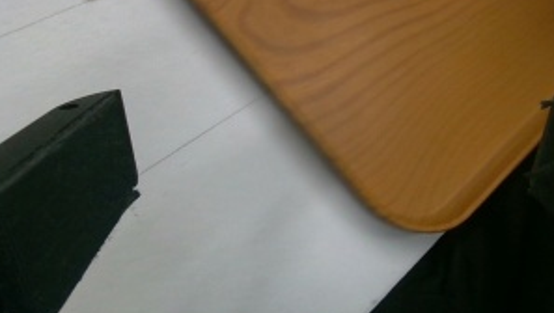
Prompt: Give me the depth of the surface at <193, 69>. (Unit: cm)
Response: 20.1 cm.

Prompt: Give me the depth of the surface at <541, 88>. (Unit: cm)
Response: 22.8 cm.

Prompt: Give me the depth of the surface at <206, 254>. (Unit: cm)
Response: 16.9 cm.

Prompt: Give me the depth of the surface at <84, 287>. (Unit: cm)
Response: 15.8 cm.

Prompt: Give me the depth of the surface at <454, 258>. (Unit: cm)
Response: 22.8 cm.

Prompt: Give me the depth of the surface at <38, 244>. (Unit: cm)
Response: 6.5 cm.

